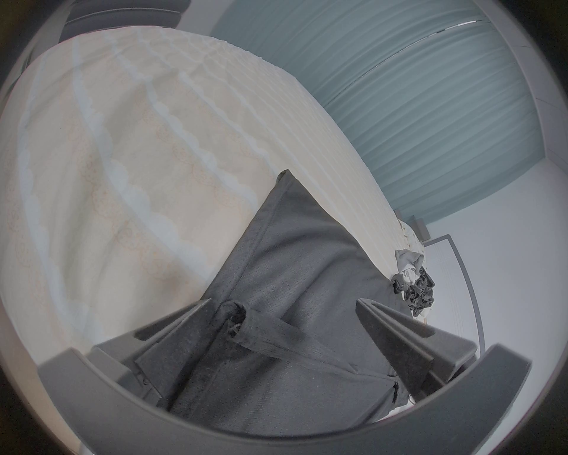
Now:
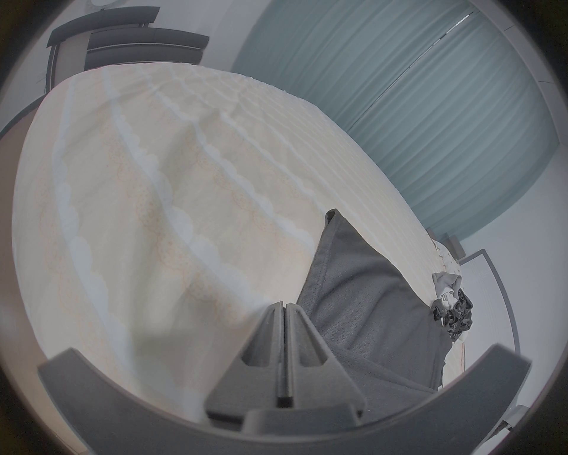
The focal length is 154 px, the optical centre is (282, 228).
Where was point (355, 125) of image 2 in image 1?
[333, 101]
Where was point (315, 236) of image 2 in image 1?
[261, 194]
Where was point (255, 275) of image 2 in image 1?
[186, 225]
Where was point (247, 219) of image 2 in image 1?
[185, 172]
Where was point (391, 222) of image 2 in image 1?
[354, 195]
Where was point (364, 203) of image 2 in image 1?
[326, 172]
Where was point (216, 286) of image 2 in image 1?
[144, 234]
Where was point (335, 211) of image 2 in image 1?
[286, 171]
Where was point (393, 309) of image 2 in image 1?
[345, 275]
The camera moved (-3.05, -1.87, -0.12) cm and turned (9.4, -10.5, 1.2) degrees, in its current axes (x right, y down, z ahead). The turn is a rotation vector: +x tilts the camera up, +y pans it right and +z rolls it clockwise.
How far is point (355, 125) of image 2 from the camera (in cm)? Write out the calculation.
Match in image 1: (333, 101)
Lens distortion: too large to triangulate
Depth ~ 120.5 cm
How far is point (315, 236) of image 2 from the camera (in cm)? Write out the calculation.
Match in image 1: (261, 194)
Lens distortion: small
Without the rotation = (261, 194) rotated by (-9.4, 10.5, -1.2) degrees = (289, 220)
Parallax in x = 289 - 315 = -26 px
Pixels from centre = 289 - 282 = 7 px
Depth = (focal length * move right - pixels from centre * move ahead) / parallax = (154 * (-3.05) - 7 * (-0.12)) / (-26) = (-469.7 - (-0.84)) / (-26) = -468.86 / (-26) = 18.0 cm
